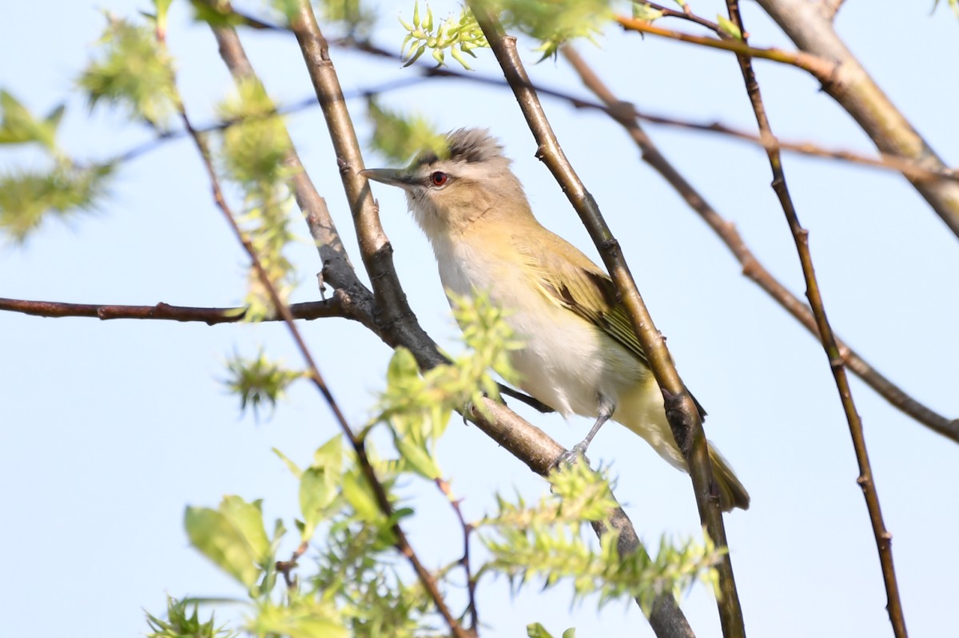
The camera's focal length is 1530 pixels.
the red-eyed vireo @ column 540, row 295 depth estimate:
39 cm
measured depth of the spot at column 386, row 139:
21 cm
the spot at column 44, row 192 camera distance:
19 cm
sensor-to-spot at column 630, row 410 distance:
40 cm
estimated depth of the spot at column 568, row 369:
39 cm
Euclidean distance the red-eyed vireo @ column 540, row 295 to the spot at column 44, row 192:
21 cm
